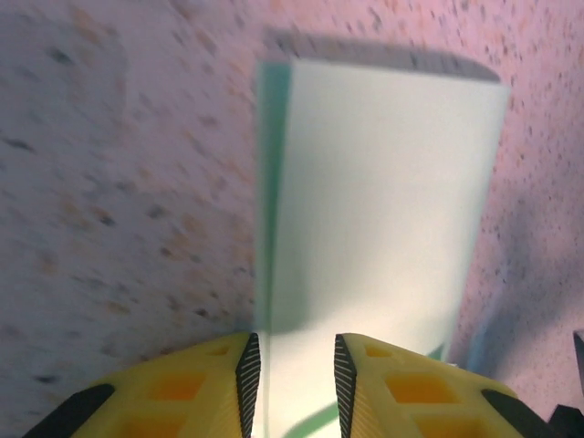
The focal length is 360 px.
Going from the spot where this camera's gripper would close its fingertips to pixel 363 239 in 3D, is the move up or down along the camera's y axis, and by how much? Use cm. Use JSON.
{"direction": "up", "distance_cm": 2.8}

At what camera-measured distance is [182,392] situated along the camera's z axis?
6.9 centimetres

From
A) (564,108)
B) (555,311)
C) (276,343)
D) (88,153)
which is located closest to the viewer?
(88,153)

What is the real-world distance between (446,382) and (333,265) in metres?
0.044

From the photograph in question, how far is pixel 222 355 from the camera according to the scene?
7.5cm

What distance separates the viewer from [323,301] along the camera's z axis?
0.340 ft

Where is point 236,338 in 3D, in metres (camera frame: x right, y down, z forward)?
(-0.013, 0.028, 0.083)

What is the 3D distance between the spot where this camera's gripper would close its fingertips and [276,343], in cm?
0.7

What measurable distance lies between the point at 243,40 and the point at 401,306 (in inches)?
3.97

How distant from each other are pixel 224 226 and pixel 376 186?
0.047 metres

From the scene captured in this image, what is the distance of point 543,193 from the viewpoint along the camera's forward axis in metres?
0.172

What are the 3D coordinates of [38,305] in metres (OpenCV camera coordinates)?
(-0.045, 0.016, 0.063)

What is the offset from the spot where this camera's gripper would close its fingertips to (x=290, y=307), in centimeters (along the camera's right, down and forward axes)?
(-0.2, -1.0, 0.4)

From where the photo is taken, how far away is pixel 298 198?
0.088 metres

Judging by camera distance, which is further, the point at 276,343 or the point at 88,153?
the point at 276,343

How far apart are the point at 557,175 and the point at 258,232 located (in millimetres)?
168

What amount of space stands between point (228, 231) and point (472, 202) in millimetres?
100

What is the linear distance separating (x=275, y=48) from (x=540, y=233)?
0.178 m

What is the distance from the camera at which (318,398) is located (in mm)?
116

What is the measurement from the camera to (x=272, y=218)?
3.38 inches

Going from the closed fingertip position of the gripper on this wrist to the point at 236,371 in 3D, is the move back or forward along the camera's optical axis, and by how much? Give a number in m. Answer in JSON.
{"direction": "back", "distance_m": 0.025}

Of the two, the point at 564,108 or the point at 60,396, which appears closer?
the point at 60,396

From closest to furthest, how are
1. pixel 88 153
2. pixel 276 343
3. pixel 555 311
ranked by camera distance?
pixel 88 153, pixel 276 343, pixel 555 311

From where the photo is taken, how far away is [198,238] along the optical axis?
77mm

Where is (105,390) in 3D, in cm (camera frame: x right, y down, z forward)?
(-3.2, 3.0, 6.1)

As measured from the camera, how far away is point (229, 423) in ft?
0.200

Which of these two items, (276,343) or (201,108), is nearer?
(201,108)
